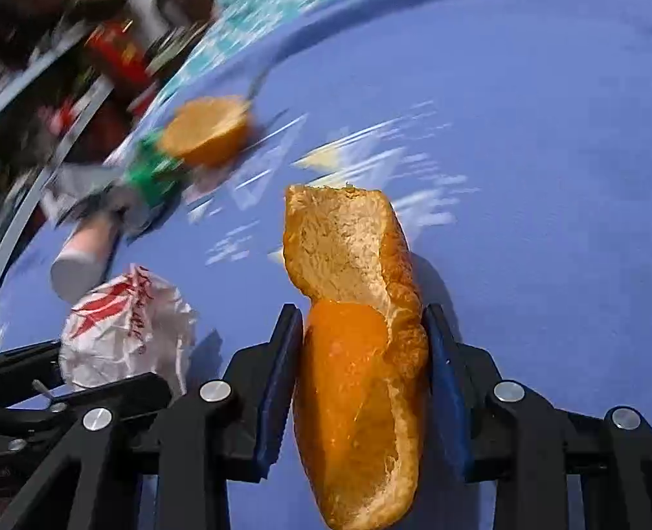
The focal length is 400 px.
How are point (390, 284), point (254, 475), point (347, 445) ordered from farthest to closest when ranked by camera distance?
point (390, 284) > point (347, 445) > point (254, 475)

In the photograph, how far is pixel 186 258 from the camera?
0.927 feet

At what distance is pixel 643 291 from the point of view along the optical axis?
0.110 m

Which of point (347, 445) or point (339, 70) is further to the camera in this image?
point (339, 70)

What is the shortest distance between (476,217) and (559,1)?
0.222 metres

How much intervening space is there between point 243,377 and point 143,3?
8.464ft

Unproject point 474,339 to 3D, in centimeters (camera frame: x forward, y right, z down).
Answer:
(14.0, 5.4, 2.9)

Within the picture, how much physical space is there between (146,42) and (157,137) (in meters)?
2.183

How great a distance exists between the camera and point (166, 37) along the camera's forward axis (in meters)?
1.866

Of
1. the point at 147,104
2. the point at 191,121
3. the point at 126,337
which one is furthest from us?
the point at 147,104

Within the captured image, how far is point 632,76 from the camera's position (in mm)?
156

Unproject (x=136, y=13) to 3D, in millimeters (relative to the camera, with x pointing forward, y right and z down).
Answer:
(1867, -1190, -1461)

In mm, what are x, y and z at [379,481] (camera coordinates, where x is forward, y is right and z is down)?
(84, 11, 51)

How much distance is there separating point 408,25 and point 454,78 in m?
0.138

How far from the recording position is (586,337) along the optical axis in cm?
11.5

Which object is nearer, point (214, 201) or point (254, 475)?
point (254, 475)

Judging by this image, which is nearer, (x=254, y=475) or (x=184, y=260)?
(x=254, y=475)

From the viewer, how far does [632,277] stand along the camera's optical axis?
0.114 metres

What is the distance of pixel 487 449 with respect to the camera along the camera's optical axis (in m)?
0.066

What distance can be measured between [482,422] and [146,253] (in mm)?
314

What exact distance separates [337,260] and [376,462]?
0.063 meters

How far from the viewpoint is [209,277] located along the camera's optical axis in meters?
0.251

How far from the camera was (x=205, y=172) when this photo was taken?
1.180 ft
